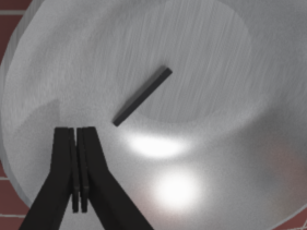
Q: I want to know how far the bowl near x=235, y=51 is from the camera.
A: 19.8 cm
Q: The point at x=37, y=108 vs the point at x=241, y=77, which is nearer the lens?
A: the point at x=37, y=108
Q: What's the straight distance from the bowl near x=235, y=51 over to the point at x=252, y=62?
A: 1.3 cm
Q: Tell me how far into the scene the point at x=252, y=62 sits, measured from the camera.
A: 20.4 cm
